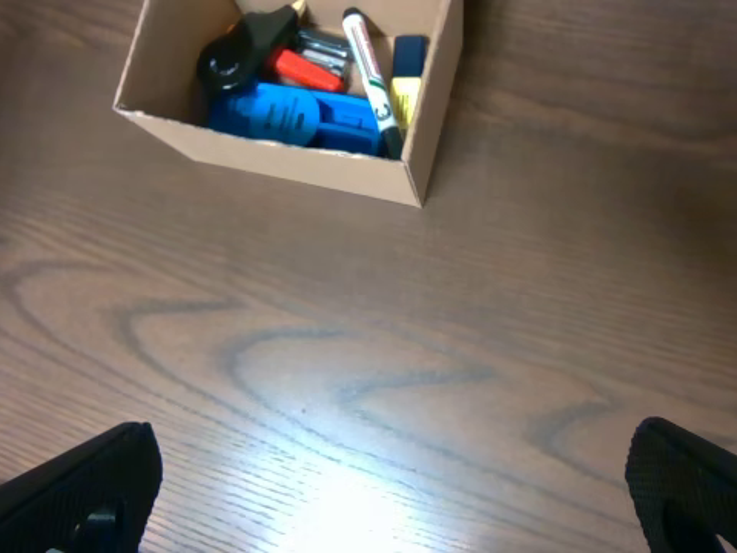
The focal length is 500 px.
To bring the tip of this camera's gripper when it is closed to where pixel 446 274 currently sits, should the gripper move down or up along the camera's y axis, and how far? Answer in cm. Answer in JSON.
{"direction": "up", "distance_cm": 3.6}

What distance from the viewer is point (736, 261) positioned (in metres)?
0.33

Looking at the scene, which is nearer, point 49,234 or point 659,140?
point 659,140

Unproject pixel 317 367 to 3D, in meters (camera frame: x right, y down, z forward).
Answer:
(-0.038, 0.068, 0.373)

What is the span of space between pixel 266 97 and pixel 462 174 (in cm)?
15.8

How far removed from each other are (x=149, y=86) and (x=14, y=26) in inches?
9.24

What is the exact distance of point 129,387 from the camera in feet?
1.31

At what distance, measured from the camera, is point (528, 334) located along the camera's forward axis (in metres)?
0.35

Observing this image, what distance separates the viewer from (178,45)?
0.35 meters

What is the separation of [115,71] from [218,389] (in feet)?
0.94

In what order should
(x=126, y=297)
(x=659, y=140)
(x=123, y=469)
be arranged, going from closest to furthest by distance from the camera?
(x=123, y=469), (x=659, y=140), (x=126, y=297)

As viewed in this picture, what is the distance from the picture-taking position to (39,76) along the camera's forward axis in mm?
449

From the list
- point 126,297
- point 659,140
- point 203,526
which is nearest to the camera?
point 659,140

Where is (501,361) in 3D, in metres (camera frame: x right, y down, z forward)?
(0.094, 0.060, 0.349)

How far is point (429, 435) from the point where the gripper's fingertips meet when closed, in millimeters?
272

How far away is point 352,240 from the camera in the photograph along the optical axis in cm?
37.9

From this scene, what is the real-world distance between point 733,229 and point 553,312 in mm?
135

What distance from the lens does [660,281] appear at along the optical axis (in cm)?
33.6

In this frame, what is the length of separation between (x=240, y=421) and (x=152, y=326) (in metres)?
0.10

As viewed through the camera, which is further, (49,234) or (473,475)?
(49,234)

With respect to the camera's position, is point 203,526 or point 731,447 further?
point 203,526

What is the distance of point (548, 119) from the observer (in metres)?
0.36

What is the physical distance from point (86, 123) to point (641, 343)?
47.5cm

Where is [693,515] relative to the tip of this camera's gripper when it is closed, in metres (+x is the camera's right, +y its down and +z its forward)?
(0.045, 0.001, -0.023)

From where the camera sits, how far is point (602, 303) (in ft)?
1.12

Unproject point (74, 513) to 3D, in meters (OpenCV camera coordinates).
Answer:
(-0.044, 0.036, 0.076)

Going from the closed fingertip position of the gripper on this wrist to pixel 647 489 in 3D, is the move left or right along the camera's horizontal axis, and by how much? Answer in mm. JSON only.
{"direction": "right", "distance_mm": 45}
